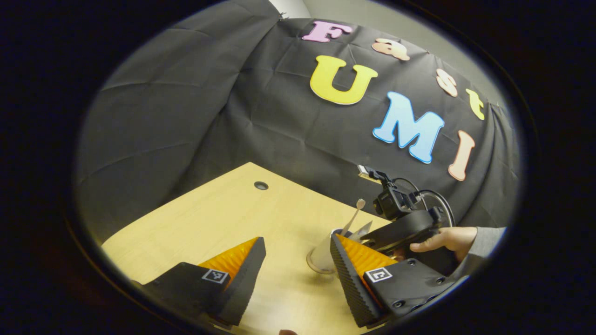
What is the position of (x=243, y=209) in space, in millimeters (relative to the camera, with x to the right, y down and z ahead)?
(-188, 143, 464)

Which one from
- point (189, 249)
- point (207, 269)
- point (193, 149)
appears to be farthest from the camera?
point (193, 149)

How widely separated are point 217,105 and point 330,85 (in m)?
0.745

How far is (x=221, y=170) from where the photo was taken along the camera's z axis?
1066 millimetres

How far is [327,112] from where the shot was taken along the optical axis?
2.529 ft

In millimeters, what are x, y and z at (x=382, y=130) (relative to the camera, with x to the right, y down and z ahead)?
(470, -270, 721)

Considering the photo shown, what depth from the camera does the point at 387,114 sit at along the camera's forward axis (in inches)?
26.91

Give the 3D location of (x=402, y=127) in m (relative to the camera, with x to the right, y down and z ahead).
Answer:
(0.599, -0.292, 0.681)

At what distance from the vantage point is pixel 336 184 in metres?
0.883

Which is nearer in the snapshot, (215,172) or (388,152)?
(388,152)

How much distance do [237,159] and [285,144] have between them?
387mm

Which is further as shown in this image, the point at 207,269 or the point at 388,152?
the point at 388,152

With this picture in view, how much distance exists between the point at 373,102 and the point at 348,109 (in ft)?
0.523

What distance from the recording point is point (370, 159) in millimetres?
792

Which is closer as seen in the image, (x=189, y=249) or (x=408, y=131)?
(x=189, y=249)

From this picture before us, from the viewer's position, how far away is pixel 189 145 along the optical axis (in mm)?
735

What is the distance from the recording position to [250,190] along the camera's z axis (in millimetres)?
581

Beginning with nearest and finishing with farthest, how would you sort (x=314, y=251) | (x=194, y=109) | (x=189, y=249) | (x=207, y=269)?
(x=207, y=269) → (x=189, y=249) → (x=314, y=251) → (x=194, y=109)

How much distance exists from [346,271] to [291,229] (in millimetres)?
412

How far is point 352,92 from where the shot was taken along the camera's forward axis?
0.706m

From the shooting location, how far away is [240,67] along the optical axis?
2.527 ft

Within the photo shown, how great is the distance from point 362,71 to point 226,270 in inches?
40.90

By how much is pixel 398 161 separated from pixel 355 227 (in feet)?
1.704
